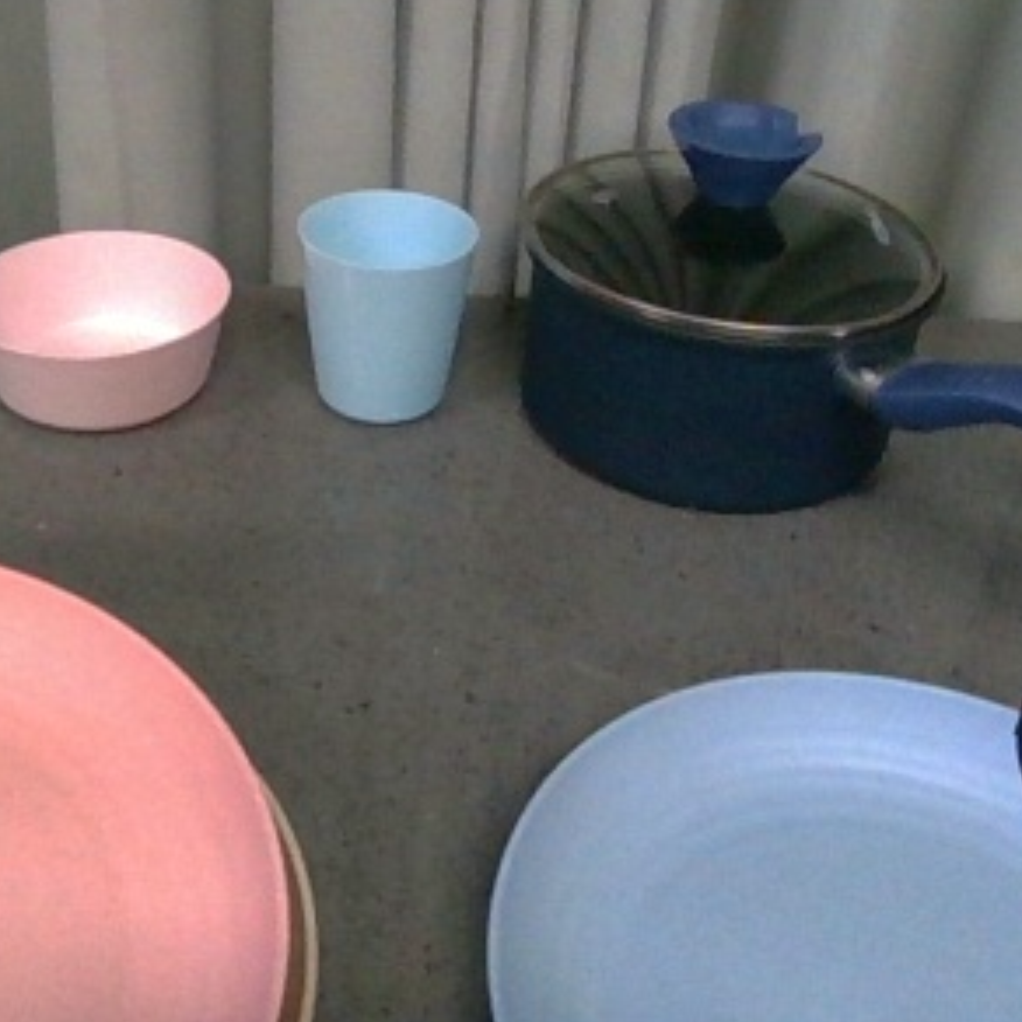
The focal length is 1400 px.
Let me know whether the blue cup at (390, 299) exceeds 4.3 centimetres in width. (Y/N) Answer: Y
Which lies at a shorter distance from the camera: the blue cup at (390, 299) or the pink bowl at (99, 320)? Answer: the blue cup
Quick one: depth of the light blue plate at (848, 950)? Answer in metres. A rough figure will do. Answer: 0.37 metres
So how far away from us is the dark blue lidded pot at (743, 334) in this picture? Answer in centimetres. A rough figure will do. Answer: 50 centimetres
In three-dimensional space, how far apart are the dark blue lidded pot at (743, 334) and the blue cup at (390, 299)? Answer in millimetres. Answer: 138 millimetres
